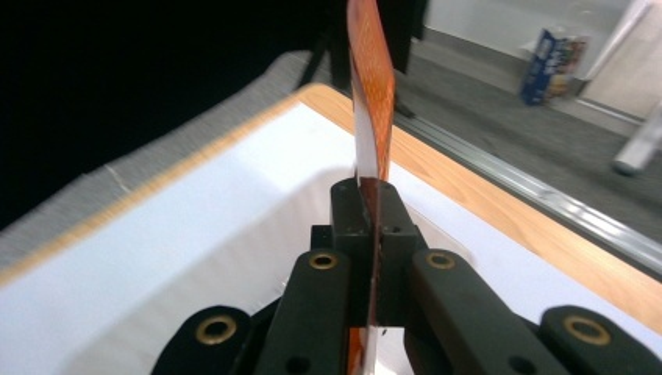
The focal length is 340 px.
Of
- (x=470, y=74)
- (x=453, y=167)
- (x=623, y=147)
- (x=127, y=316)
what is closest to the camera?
(x=127, y=316)

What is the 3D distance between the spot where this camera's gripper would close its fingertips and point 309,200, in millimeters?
163

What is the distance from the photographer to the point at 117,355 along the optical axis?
21.1cm

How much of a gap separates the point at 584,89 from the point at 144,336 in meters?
1.735

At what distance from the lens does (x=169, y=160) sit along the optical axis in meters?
1.253

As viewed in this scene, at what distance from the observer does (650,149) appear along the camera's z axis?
1147 millimetres

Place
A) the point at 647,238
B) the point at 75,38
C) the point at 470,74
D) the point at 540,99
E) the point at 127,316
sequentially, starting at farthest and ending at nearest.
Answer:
the point at 470,74, the point at 540,99, the point at 647,238, the point at 75,38, the point at 127,316

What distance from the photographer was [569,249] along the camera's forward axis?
1.080ft

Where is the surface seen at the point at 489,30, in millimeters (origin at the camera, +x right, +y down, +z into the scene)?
(689, -678, 1461)

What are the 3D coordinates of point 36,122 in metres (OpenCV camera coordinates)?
(-0.726, -0.159, 0.832)

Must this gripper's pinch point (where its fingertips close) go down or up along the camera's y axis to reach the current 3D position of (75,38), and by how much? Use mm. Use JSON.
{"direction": "up", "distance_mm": 359}

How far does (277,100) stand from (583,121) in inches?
47.70

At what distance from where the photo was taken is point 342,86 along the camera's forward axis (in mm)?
1467

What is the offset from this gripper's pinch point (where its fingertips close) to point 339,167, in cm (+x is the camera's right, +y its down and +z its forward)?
(-0.1, -2.2, 16.1)

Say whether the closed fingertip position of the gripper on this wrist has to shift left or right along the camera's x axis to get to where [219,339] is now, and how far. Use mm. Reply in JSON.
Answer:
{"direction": "left", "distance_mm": 26}

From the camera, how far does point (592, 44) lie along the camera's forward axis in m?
1.239

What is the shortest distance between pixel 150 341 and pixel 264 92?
1344 millimetres

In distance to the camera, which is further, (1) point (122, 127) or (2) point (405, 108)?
(2) point (405, 108)

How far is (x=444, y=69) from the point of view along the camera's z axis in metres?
1.575

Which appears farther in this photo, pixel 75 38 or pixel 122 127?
pixel 122 127

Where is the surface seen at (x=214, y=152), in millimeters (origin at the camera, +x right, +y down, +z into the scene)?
(-145, -44, 427)

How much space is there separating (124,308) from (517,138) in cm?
135.4

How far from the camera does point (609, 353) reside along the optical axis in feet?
0.162

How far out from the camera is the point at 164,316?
0.223 m

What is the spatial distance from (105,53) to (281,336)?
106.4cm

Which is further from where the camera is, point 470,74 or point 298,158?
point 470,74

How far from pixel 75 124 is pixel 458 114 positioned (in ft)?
4.266
